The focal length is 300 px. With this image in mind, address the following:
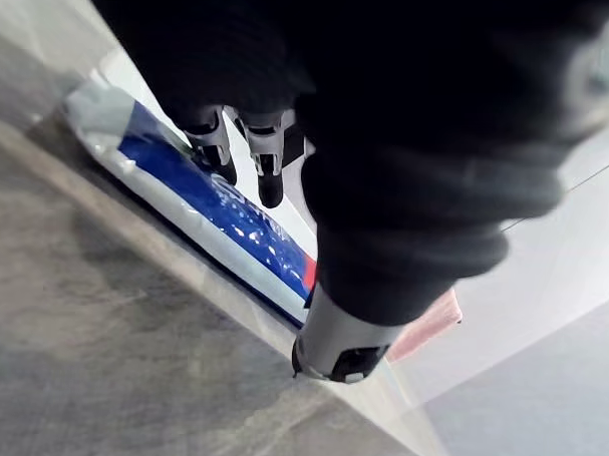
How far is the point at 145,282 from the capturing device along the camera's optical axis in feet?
0.272

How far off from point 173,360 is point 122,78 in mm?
115

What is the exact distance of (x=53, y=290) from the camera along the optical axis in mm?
75

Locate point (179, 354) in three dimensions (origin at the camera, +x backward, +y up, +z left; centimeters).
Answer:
(-10.0, -4.2, 4.2)

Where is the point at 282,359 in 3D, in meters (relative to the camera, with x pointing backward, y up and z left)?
(-0.123, -0.055, 0.009)

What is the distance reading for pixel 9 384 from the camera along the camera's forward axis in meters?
0.081

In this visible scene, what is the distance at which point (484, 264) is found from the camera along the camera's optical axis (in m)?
0.063

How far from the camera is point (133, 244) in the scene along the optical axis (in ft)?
0.255

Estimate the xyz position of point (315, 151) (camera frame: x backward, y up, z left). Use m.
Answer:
(-0.062, 0.015, -0.002)

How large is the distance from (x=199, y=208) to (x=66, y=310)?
1.88 inches

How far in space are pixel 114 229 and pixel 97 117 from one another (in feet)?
0.139

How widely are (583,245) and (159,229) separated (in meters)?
1.234

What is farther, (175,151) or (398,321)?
(175,151)

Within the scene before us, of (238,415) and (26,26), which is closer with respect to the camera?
(26,26)

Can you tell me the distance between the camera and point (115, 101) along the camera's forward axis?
105mm

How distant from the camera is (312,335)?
8.4 centimetres

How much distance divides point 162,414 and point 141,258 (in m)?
0.069

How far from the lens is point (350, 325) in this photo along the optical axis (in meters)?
0.073

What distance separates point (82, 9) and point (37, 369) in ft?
0.440

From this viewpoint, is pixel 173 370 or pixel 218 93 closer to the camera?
pixel 218 93

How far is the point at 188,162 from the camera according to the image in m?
0.119
